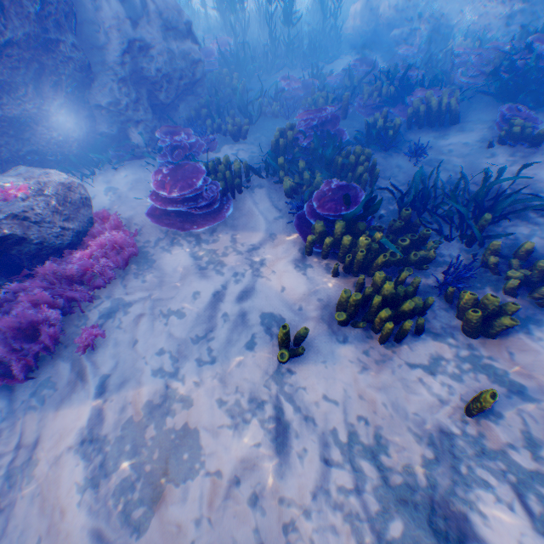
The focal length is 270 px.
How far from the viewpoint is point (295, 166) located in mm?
6410

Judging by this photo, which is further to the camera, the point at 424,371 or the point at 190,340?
the point at 190,340

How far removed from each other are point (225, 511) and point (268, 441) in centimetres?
73

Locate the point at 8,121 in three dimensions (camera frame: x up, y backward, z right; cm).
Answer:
(296, -538, -520)

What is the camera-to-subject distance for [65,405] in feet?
11.5

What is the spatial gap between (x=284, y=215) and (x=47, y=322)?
4270mm

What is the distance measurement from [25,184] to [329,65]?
13.4 metres

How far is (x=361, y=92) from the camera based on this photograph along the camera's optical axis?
8.53m

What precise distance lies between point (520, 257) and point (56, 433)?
6811 millimetres

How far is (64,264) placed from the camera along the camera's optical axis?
440cm

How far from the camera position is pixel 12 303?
13.1ft

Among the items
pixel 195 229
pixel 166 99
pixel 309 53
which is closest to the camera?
pixel 195 229

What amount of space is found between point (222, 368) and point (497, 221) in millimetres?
4953

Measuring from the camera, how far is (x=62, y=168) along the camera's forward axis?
21.8 feet

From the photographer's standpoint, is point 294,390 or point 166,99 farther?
point 166,99

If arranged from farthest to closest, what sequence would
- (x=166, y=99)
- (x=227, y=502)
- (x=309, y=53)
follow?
(x=309, y=53), (x=166, y=99), (x=227, y=502)

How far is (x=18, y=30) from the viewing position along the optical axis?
4.49 metres

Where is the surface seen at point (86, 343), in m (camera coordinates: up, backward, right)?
(-1.03, -3.91, -2.67)

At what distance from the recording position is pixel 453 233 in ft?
16.3

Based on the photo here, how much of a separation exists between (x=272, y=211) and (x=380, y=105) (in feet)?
18.6

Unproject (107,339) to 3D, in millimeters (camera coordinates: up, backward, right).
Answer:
(-997, -4012, -2426)

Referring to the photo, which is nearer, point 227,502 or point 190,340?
point 227,502

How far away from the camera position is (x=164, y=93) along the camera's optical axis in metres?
7.12
